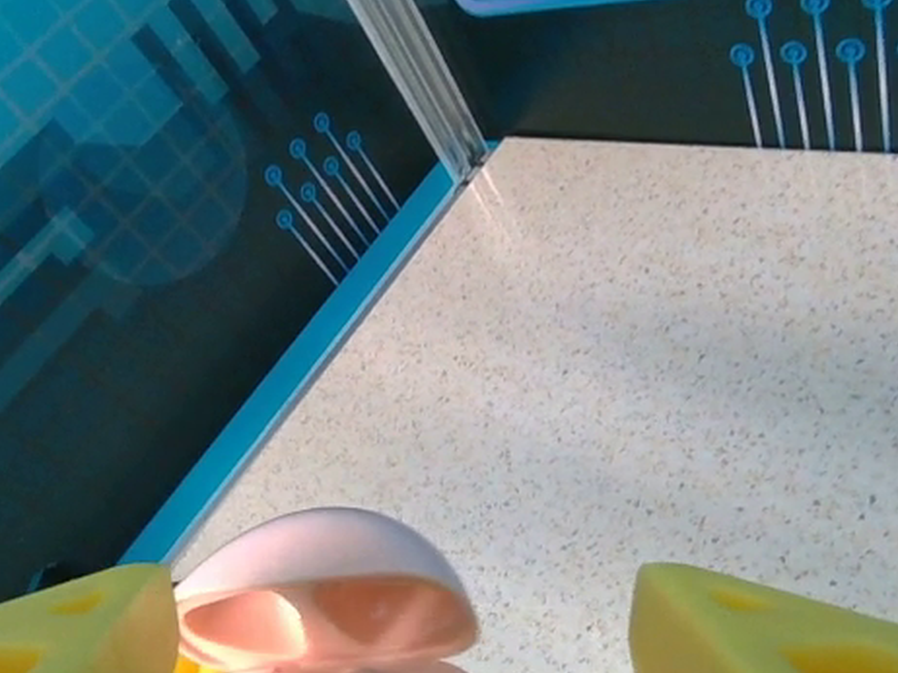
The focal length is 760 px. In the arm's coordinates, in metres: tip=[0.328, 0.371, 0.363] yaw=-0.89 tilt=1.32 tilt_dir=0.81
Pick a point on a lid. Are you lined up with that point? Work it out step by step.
Lid: pixel (321, 592)
Going straight down, the gripper lands at: (433, 630)
Offset right in the image: about -0.012 m
Offset up in the image: about 0.004 m
Image right, in the arm's axes = (cos(yaw), sin(yaw)) = (cos(-0.89), sin(-0.89)) = (0.629, -0.777)
Image up, in the arm's axes = (-sin(yaw), cos(yaw)) = (0.777, 0.629)
Move = offset right * image right + offset up * image up = -0.012 * (0.629, -0.777) + 0.004 * (0.777, 0.629) = (-0.004, 0.012) m
Goal = tip + move = (0.328, 0.371) + (-0.004, 0.012) = (0.324, 0.383) m
Length of the move = sqrt((-0.004)^2 + 0.012^2) = 0.013 m
Lined up (within 0.02 m)? 0.013 < 0.02, so yes
